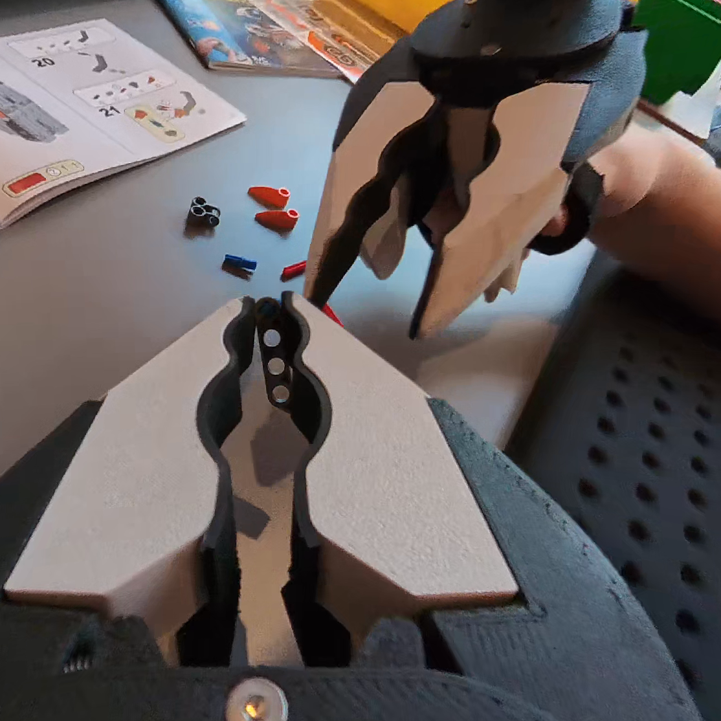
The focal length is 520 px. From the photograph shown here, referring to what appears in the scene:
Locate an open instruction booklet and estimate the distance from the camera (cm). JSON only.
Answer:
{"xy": [28, 117], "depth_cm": 23.1}

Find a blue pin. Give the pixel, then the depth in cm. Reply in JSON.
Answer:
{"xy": [239, 263], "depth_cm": 24.3}

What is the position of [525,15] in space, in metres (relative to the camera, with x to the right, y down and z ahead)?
(0.058, -0.128, 0.203)

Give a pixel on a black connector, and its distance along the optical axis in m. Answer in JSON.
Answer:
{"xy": [204, 212], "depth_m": 0.249}

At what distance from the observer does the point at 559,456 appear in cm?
23.9

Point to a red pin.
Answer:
[293, 268]

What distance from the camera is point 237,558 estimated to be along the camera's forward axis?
0.17m

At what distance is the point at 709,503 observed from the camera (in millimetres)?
260

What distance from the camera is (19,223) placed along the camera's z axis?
0.20 meters

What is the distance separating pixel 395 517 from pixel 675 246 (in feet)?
0.97

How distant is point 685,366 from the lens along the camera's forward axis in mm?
325

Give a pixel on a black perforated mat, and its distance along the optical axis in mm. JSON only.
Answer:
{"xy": [626, 466], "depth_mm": 251}

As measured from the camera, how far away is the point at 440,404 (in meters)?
0.10

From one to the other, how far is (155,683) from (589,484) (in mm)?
216

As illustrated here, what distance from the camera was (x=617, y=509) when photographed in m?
0.23

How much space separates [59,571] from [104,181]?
0.759ft

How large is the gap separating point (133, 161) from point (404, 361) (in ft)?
0.56

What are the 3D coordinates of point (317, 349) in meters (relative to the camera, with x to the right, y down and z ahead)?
(-0.010, -0.003, 0.109)

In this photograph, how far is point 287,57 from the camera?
1.313ft
